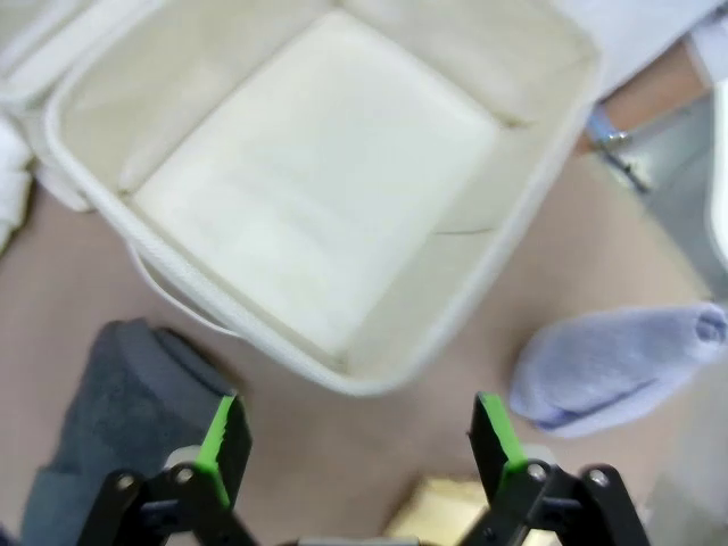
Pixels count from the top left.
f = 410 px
Am I right that point column 97, row 42 is closer to the camera than the grey towel at column 114, row 420, or not? Write 1 for yes and 0 for no.

0

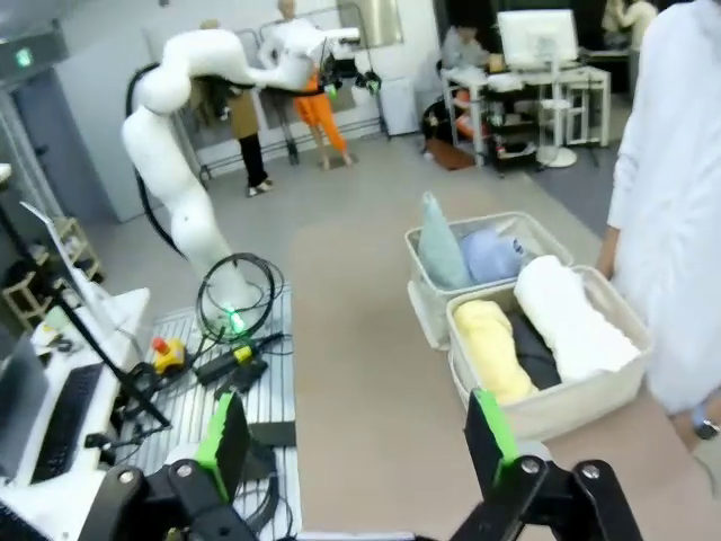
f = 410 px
Am I right that point column 596, row 189 is closer to the camera than the yellow roll at column 490, row 351, or not? Write 1 for yes and 0 for no.

0

